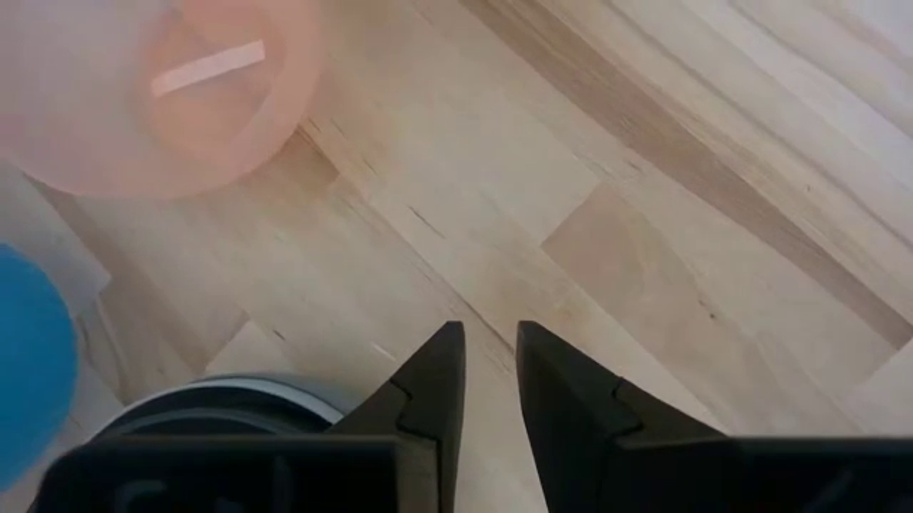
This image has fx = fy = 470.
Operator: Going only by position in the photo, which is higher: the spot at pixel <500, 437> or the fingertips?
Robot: The fingertips.
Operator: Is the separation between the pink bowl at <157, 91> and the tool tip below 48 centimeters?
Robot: Yes.
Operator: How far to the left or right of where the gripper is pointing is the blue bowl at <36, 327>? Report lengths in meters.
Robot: Left: 0.223 meters.
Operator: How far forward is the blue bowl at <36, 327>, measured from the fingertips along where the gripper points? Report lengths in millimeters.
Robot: About 111 millimeters.
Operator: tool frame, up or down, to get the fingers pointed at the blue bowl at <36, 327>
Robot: Down.
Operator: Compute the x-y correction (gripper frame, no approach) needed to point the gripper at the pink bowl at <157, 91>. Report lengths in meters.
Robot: Left: 0.185 meters and up: 0.053 meters.
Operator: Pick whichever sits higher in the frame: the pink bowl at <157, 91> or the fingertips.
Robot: The pink bowl at <157, 91>.
